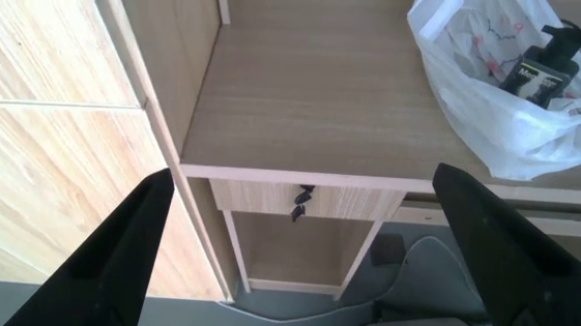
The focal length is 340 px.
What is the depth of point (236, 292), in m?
1.092
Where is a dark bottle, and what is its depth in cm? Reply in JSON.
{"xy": [545, 70], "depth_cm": 42.1}
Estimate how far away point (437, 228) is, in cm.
119.8
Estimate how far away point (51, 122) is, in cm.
38.2
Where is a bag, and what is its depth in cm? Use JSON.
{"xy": [529, 140], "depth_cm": 37.9}
